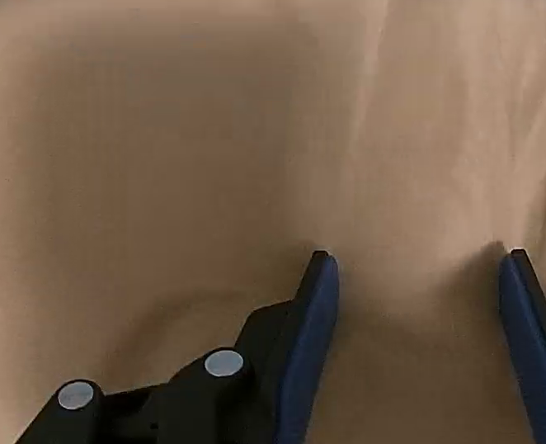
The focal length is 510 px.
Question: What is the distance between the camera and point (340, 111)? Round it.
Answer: About 0.14m.

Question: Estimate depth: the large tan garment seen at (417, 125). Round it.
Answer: About 0.13m.

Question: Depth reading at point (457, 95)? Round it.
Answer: About 0.13m.

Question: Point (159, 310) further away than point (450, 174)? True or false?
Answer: True.

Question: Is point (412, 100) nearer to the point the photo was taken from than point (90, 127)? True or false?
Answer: True.

